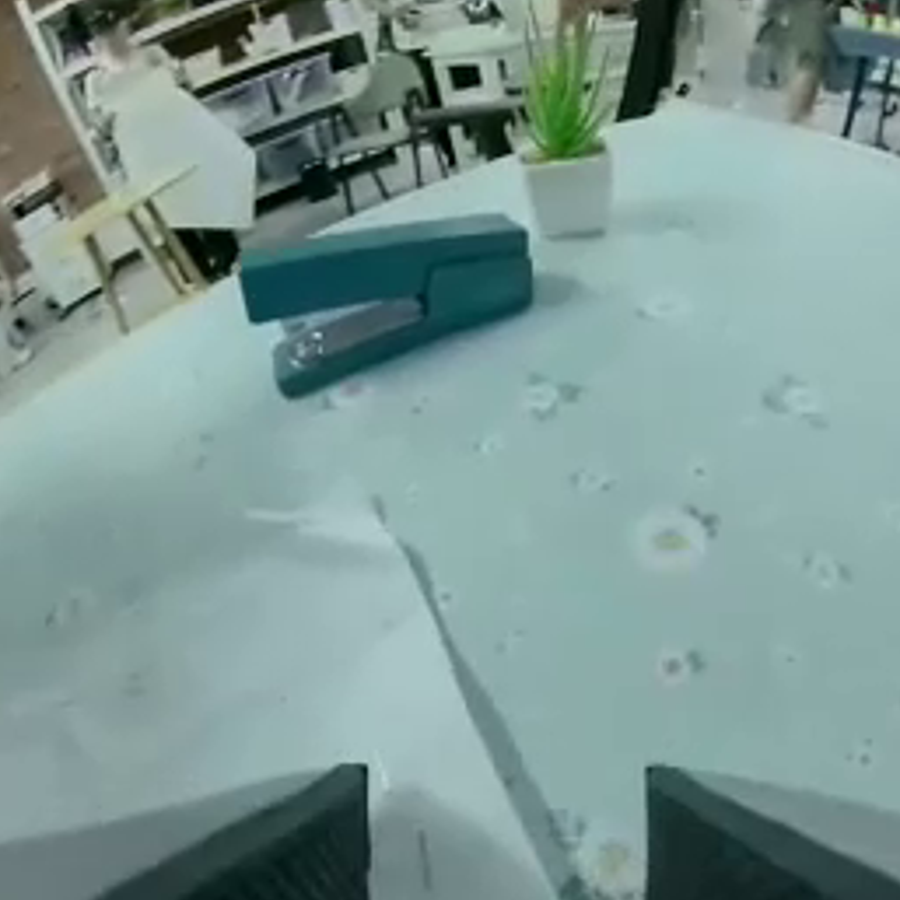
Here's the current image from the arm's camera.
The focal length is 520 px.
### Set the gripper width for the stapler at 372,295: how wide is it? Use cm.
5.2 cm.

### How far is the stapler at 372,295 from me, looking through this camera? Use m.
0.216 m.

